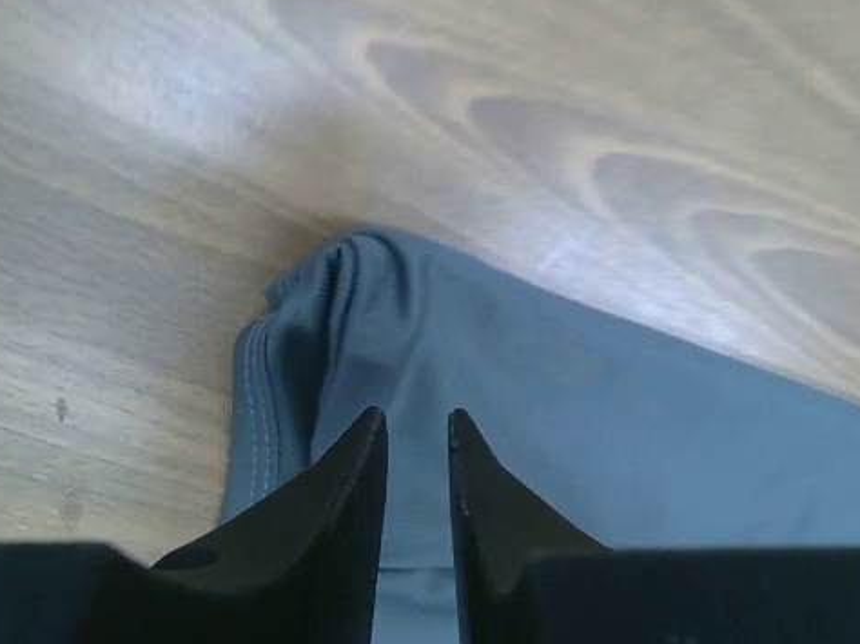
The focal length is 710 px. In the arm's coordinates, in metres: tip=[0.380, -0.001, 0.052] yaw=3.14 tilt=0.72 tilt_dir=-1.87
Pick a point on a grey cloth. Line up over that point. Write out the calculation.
Grey cloth: at (654, 438)
Spot straight below the gripper: (387, 389)
Gap right in the image ≈ 0.076 m
Gap up in the image ≈ -0.020 m
Image right, in the arm's axes = (cos(yaw), sin(yaw)) = (cos(3.14), sin(3.14)) = (-1.000, 0.002)
Image up, in the arm's axes = (-sin(yaw), cos(yaw)) = (-0.002, -1.000)
Move = gap right * image right + gap up * image up = 0.076 * (-1.000, 0.002) + (-0.020) * (-0.002, -1.000) = (-0.076, 0.020) m
Target = tip + move = (0.380, -0.001) + (-0.076, 0.020) = (0.304, 0.019) m
Length of the move = sqrt((-0.076)^2 + 0.020^2) = 0.079 m
Lined up before moving (within 0.02 m)? 0.079 >= 0.02, so no
